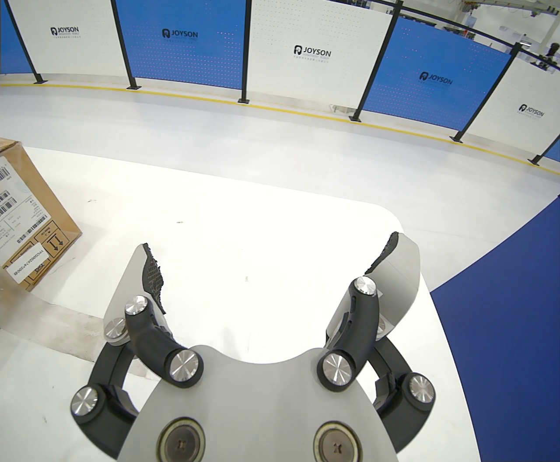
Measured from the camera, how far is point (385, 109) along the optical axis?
8.118 feet

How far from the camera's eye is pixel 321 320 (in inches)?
11.43

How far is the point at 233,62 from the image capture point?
2.281 meters

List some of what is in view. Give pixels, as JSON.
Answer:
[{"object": "box", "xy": [26, 210]}]

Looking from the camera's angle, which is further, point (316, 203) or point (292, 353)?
point (316, 203)

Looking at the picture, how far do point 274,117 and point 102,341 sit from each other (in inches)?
98.70

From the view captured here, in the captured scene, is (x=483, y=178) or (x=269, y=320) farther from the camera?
(x=483, y=178)

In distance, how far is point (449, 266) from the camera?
1.230 m

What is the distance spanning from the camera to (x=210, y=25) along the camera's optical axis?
205.8 centimetres

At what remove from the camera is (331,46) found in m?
2.090

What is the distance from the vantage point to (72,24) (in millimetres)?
2077

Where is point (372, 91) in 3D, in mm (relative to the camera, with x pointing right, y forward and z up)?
(1220, 2353, 1560)

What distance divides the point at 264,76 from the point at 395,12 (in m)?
1.452

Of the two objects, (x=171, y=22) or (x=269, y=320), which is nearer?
(x=269, y=320)

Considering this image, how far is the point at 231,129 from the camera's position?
204.9 centimetres

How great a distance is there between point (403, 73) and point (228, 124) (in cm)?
204.6

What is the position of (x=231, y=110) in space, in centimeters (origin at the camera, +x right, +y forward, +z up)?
(-41.8, 235.6, 129.8)

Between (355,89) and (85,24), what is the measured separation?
10.183ft
